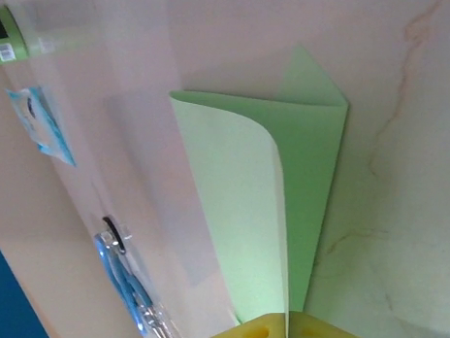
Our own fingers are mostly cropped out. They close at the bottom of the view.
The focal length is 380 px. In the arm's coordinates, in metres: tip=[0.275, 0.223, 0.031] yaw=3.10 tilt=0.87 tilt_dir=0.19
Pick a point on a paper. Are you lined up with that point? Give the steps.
Paper: at (235, 135)
Where the gripper would land if it went straight down: (348, 286)
Error right in the picture: about -0.045 m
Error up in the picture: about 0.029 m
Picture right, in the arm's axes = (cos(yaw), sin(yaw)) = (cos(3.10), sin(3.10)) = (-0.999, 0.042)
Picture up, in the arm's axes = (-sin(yaw), cos(yaw)) = (-0.042, -0.999)
Move = error right * picture right + error up * picture up = -0.045 * (-0.999, 0.042) + 0.029 * (-0.042, -0.999) = (0.044, -0.031) m
New position = tip + move = (0.275, 0.223) + (0.044, -0.031) = (0.319, 0.192) m
Distance to move = sqrt(0.044^2 + (-0.031)^2) = 0.054 m
Lined up (within 0.02 m)? 0.054 >= 0.02, so no
